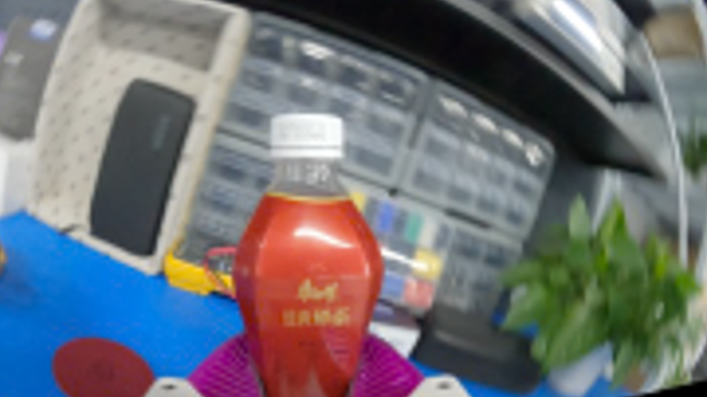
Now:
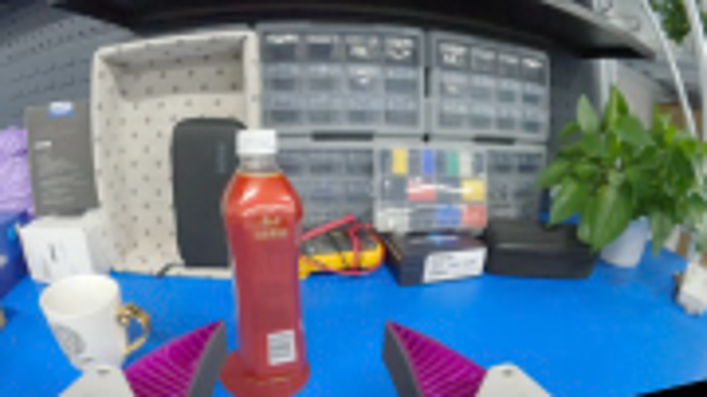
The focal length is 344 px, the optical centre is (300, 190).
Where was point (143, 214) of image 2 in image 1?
[75, 166]
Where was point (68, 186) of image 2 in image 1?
[19, 108]
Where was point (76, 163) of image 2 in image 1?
[34, 87]
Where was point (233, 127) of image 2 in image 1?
[189, 106]
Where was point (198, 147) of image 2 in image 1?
[142, 112]
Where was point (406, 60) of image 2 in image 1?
[399, 102]
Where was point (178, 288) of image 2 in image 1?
[73, 253]
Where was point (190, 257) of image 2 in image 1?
[96, 226]
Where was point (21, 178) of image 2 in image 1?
out of view
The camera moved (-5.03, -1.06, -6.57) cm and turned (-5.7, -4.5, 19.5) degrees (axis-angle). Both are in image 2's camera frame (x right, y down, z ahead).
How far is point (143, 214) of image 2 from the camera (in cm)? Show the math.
In image 1: (75, 166)
Lens distortion: too large to triangulate
Depth by eye ≈ 55.1 cm
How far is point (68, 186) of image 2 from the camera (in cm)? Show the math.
In image 1: (19, 108)
Lens distortion: too large to triangulate
Depth by eye ≈ 49.1 cm
